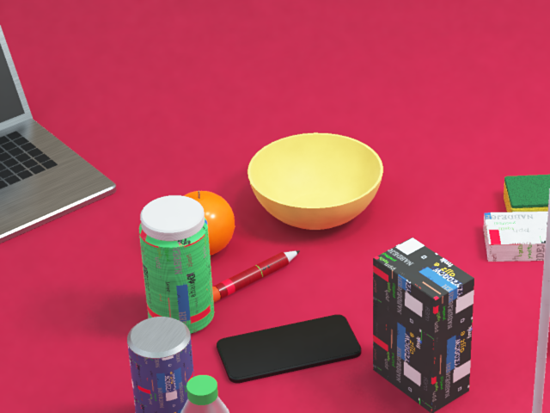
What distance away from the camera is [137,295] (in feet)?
6.11

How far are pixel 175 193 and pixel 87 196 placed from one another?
0.12m

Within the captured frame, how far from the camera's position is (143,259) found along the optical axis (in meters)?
1.76

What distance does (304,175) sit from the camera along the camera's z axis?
2.03 m

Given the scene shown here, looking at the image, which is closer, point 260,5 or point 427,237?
point 427,237

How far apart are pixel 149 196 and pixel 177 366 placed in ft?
1.55

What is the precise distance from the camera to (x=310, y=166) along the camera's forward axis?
2031mm

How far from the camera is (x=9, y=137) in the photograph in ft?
7.02

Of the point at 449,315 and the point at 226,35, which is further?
the point at 226,35

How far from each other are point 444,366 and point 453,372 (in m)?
0.02

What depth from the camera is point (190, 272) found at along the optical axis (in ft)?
5.72

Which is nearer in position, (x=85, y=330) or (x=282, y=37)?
(x=85, y=330)

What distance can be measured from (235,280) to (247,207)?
175 mm

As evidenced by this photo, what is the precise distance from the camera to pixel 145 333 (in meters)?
1.61

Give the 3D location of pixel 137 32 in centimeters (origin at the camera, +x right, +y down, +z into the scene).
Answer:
(-21.2, -27.0, 240.2)

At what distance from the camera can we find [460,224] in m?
1.96

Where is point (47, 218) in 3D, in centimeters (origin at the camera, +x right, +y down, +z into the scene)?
(-29.1, 1.6, 198.7)

